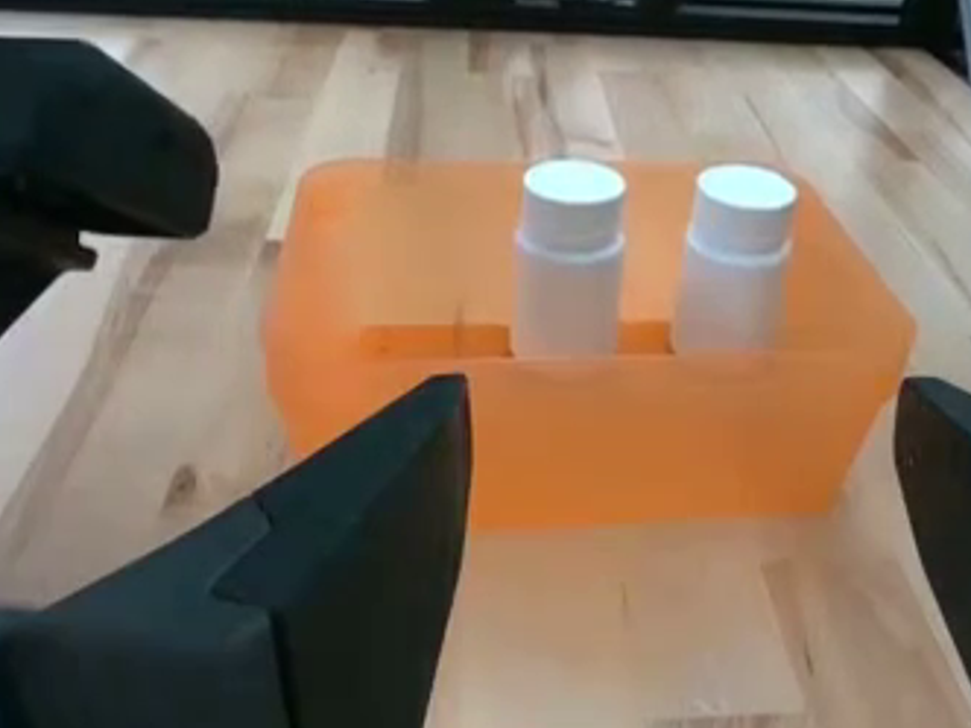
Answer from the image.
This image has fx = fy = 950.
1. Taking depth into account, what's the distance between the cap at pixel (747,194) and the bottle at pixel (571,238)? Answer in a sentence.
The estimated distance from the bottle at pixel (571,238) to the cap at pixel (747,194) is 62 mm.
2. I'm about to grab the cap at pixel (747,194). How wide is it? Answer in a sentence.
Side to side, the width of the cap at pixel (747,194) is about 32 mm.
3. I'd like to know which is nearer the camera: the cap at pixel (747,194) or the orange basket at pixel (641,434). Answer in a sentence.
Checking the cap at pixel (747,194) against the orange basket at pixel (641,434), the one with less depth is the orange basket.
